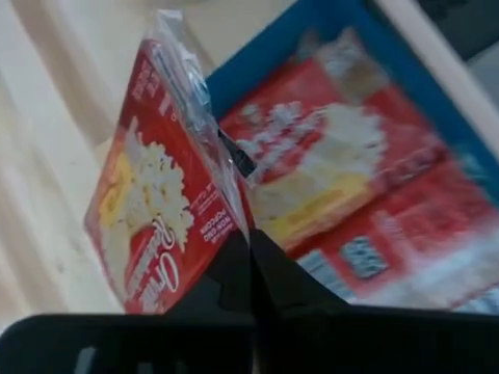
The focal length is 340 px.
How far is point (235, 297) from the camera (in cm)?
6.5
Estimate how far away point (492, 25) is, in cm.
46.7
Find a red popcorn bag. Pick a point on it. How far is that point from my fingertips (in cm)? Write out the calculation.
Where the fingertips would meet: pixel (235, 245), depth ~ 10.9 cm
Red popcorn bag: pixel (338, 147), depth ~ 20.2 cm
Ahead = object depth - fingertip depth = 20.2 - 10.9 = 9.3 cm
Right of the fingertips ~ 7.1 cm
Down from the fingertips ~ -4.3 cm
Straight-line distance = sqrt(ahead**2 + right**2 + down**2) = sqrt(9.3**2 + 7.1**2 + (-4.3)**2) = 12.5 cm
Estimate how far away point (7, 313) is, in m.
0.31
